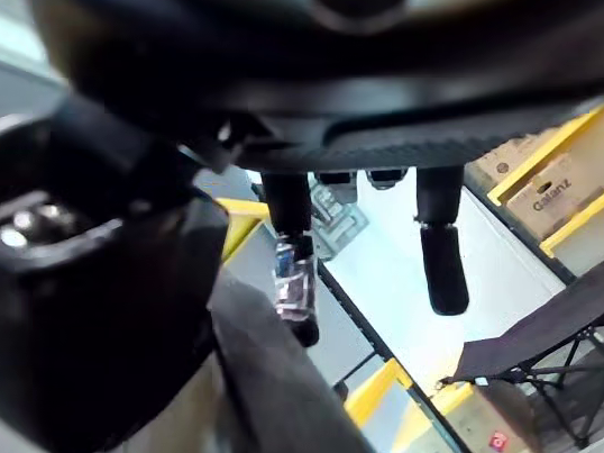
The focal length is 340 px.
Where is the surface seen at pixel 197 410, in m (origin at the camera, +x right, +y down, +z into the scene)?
(-0.020, 0.035, 0.064)

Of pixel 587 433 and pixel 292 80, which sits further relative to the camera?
pixel 587 433

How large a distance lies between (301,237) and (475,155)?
86mm

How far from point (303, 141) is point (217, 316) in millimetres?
41

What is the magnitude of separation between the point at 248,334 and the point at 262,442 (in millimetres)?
21

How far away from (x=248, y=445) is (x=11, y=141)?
62mm

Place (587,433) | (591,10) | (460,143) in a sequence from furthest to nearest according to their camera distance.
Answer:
1. (587,433)
2. (460,143)
3. (591,10)

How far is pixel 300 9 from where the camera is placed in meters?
0.044

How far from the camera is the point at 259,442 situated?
6.2 centimetres

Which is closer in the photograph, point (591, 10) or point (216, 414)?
point (591, 10)

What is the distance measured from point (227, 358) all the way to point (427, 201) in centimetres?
9.8

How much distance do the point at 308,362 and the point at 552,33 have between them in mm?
75

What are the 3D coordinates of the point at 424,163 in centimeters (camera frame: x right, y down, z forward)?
(2.9, -1.4, 7.8)

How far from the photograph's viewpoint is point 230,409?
6.5 centimetres

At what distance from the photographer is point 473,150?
6.8 centimetres

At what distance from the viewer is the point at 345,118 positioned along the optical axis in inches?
2.22

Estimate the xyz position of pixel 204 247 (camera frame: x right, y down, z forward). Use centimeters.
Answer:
(-1.8, 0.4, 6.4)

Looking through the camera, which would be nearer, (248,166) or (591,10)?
(591,10)

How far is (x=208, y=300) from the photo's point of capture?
0.069m

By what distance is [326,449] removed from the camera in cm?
6.5

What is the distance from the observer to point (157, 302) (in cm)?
5.8

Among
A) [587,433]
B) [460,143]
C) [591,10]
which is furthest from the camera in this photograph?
[587,433]

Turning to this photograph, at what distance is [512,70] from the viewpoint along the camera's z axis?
0.153 feet
